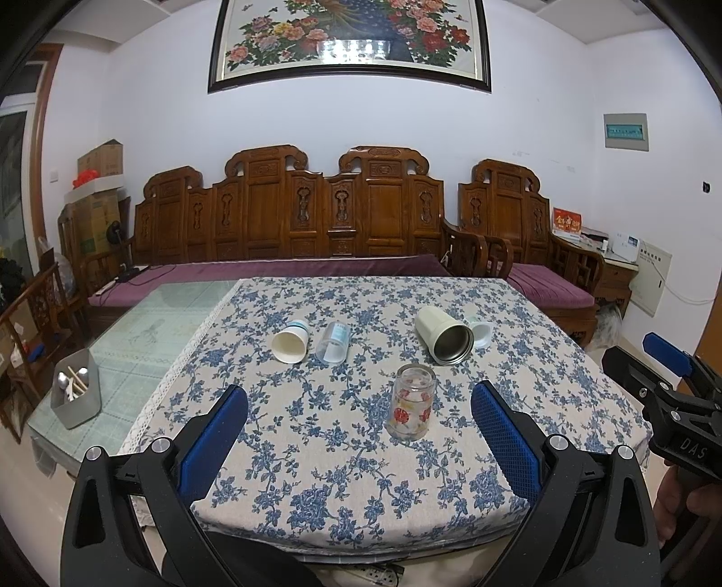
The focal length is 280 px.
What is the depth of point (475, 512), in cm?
25.4
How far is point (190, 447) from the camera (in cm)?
6.6
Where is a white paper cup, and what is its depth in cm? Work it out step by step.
Position in the image: (291, 344)
Edge pixels: (286, 363), (294, 319)
Apparent size = sqrt((294 - 286)**2 + (363 - 319)**2) = 45 px
Actual size ~ 9.1 cm
Distance = focal length * actual size / apparent size = 280 * 9.1 / 45 = 56.6 cm
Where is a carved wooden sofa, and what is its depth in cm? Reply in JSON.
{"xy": [316, 225], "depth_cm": 152.8}
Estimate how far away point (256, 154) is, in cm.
139.4
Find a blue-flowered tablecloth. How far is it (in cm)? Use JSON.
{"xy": [352, 474], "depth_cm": 31.9}
